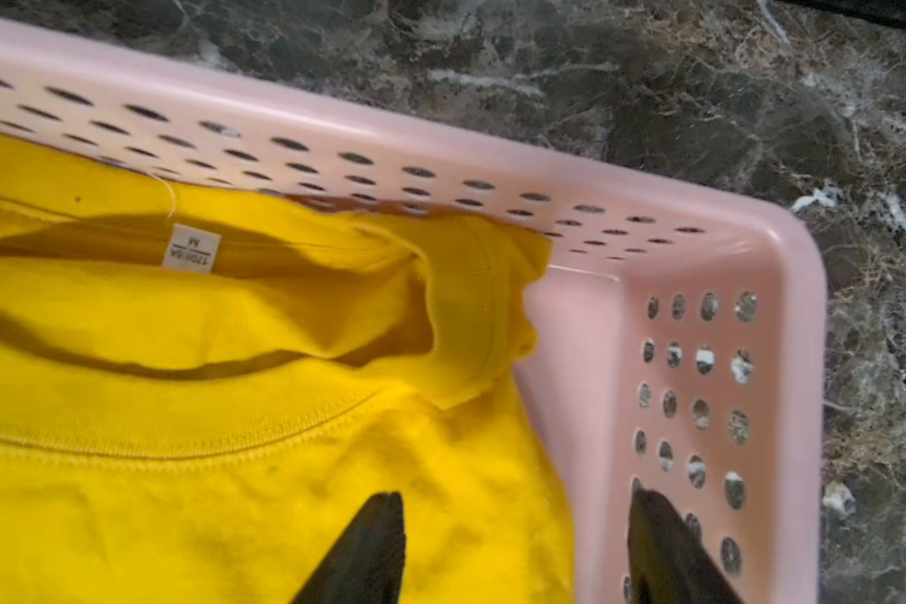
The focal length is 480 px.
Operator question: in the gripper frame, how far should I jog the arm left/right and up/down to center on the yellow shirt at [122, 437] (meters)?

Left 0.113 metres; down 0.022 metres

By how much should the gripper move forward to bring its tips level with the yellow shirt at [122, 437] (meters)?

0.035 metres

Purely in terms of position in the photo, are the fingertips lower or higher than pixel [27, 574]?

Higher

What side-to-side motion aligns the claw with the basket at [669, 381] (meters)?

Right 0.051 metres

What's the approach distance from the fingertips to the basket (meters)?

0.056 metres

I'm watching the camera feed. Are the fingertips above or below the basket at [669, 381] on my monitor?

Below

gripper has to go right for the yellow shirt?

No

